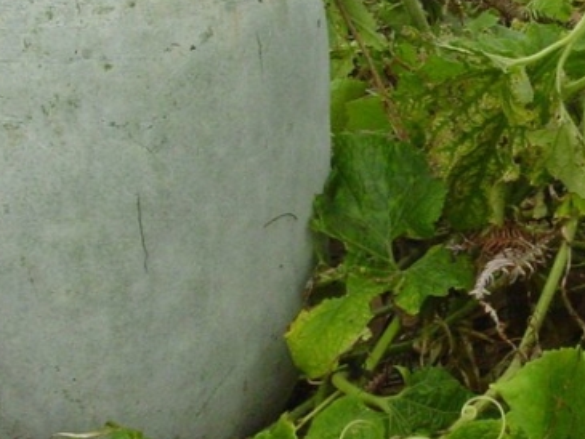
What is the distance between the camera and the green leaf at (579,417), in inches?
64.8 inches, roughly.
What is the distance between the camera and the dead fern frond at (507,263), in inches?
76.0 inches, roughly.
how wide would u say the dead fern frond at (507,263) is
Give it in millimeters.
Something like 51 millimeters.
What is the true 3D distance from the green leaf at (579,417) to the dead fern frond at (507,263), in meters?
Around 0.303 meters.
